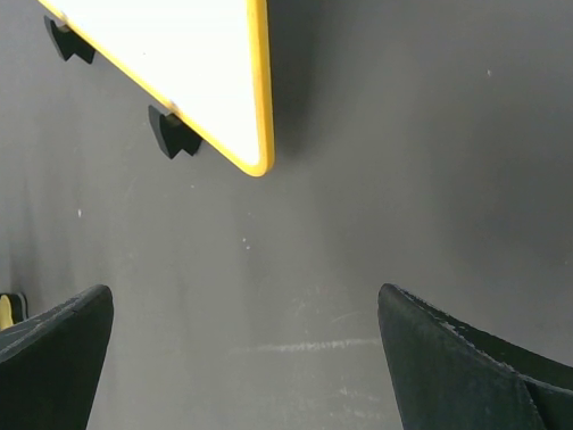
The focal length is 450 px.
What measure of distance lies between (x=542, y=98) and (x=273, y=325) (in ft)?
0.52

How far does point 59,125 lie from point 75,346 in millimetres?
319

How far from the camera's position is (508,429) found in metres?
0.08

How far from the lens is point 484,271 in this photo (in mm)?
177

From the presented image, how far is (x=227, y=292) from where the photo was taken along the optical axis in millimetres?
257

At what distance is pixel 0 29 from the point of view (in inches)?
17.79

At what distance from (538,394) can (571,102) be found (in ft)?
0.42

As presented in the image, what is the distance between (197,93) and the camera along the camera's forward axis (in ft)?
0.70

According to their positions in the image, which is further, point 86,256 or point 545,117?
point 86,256

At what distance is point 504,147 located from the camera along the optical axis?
0.17 m

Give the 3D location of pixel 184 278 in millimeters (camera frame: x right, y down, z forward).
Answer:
(-65, 40, 278)

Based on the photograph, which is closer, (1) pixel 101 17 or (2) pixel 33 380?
(2) pixel 33 380

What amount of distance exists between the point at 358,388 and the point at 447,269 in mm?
70

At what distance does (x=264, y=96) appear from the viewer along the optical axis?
17.2 cm

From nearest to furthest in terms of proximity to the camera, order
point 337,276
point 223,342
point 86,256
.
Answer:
point 337,276 → point 223,342 → point 86,256

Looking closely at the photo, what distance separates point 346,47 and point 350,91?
0.070ft

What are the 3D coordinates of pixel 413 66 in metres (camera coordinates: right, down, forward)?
(0.053, -0.063, 0.195)

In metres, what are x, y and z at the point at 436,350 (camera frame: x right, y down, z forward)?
(0.035, 0.032, 0.106)

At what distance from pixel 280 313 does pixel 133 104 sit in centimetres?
18.5

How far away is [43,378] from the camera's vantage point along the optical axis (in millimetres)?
95

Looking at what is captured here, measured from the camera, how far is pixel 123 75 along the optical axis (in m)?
0.32

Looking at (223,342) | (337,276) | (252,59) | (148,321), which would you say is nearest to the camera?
(252,59)

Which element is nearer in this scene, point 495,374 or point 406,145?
point 495,374
